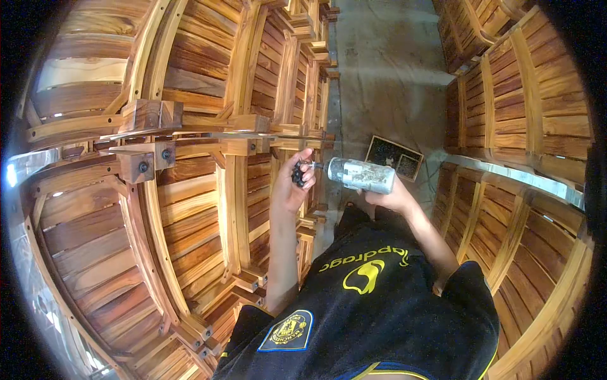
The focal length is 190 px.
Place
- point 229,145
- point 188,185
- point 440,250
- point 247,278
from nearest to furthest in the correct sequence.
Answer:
point 440,250 < point 188,185 < point 229,145 < point 247,278

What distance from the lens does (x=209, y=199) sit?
20.52 inches

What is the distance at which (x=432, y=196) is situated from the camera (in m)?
1.116

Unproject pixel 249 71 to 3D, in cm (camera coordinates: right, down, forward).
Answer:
(-16.2, -35.3, 47.5)

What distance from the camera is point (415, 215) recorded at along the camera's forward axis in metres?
0.335

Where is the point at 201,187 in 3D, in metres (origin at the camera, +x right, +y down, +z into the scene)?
(-0.285, -0.011, 0.482)

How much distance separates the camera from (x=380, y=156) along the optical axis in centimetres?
117.9

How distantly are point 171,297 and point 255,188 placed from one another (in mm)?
489

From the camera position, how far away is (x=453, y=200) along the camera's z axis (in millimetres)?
817

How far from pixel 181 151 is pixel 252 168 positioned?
0.350 m

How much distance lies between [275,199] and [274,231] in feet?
0.214

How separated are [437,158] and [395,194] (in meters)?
1.003

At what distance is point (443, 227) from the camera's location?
0.886m

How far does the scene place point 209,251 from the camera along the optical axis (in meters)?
0.537

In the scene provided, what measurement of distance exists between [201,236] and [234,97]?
1.330 ft

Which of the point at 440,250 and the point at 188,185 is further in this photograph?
the point at 188,185

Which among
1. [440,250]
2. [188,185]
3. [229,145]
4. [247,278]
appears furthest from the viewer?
[247,278]

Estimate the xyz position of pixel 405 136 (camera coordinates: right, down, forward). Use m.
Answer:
(0.641, -0.350, 1.080)

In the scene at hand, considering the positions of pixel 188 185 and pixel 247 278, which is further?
pixel 247 278

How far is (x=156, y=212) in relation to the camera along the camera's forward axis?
0.305 meters

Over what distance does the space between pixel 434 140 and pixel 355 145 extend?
21.23 inches

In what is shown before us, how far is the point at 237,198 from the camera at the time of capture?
56.9 centimetres
